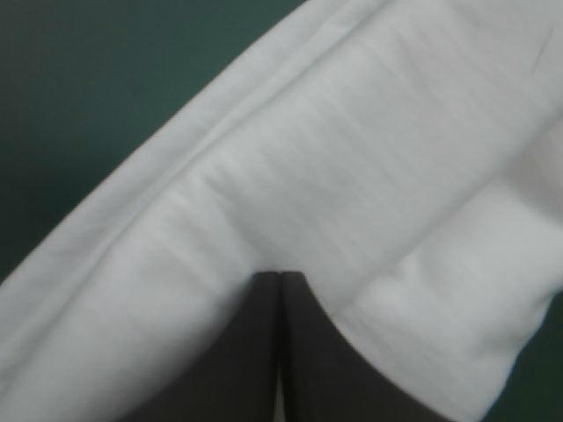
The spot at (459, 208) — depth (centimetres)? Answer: 13.1 centimetres.
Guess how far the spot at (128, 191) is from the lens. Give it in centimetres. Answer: 11.0 centimetres.
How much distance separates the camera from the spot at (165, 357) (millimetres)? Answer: 107 millimetres.
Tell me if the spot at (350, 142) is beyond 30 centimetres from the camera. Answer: No.
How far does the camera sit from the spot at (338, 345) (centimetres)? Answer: 8.0 centimetres.
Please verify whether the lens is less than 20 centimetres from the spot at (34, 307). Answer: Yes.
